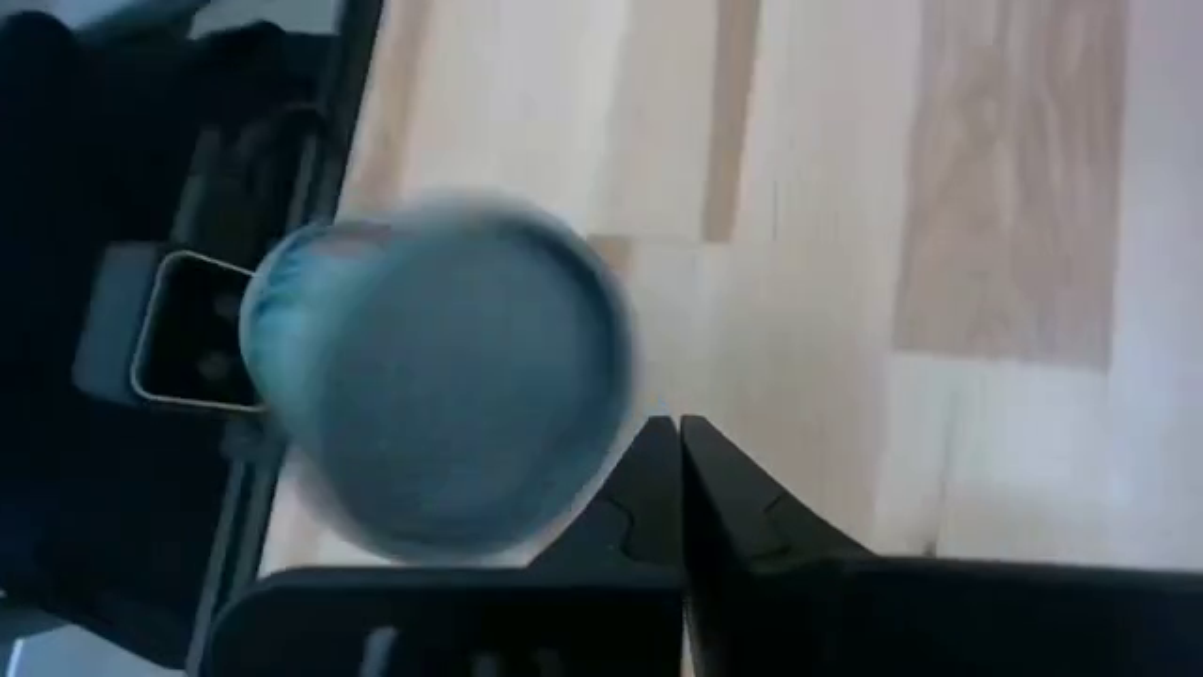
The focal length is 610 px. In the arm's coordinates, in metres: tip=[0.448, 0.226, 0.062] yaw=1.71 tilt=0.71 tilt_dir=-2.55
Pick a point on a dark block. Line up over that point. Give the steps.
Dark block: at (179, 330)
Spot straight below the gripper: (728, 466)
Offset right in the image ~ -0.142 m
Offset up in the image ~ 0.036 m
Image right, in the arm's axes = (cos(yaw), sin(yaw)) = (cos(1.71), sin(1.71)) = (-0.139, 0.990)
Image up, in the arm's axes = (-sin(yaw), cos(yaw)) = (-0.990, -0.139)
Move = offset right * image right + offset up * image up = -0.142 * (-0.139, 0.990) + 0.036 * (-0.990, -0.139) = (-0.016, -0.146) m
New position = tip + move = (0.448, 0.226) + (-0.016, -0.146) = (0.432, 0.080) m
Distance to move = sqrt((-0.016)**2 + (-0.146)**2) = 0.147 m
Lined up to begin with (within 0.02 m)? 0.147 >= 0.02, so no
